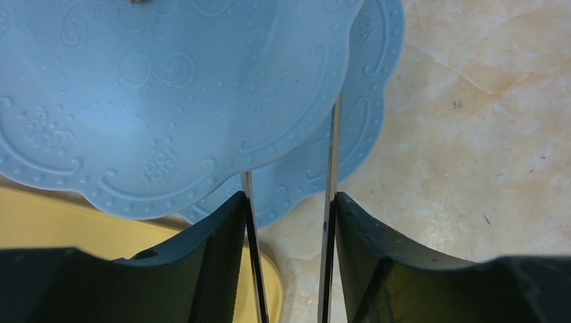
### the depth at pixel column 308, row 38?
11 cm

### Estimate how far the light-blue stand seen at column 168, row 101 lies from pixel column 440, row 185 in the physical scene.
19 cm

### How much depth separates the light-blue stand seen at column 168, row 101 from pixel column 440, row 185?
8 cm

### Please estimate how far pixel column 190, row 19 lies from pixel column 272, row 124.
6 cm

### Tell me how far into the scene pixel column 190, row 19 sits, measured from the camera.
13 cm

### How far off is pixel column 272, row 124 from whoever took this picture?
11 cm

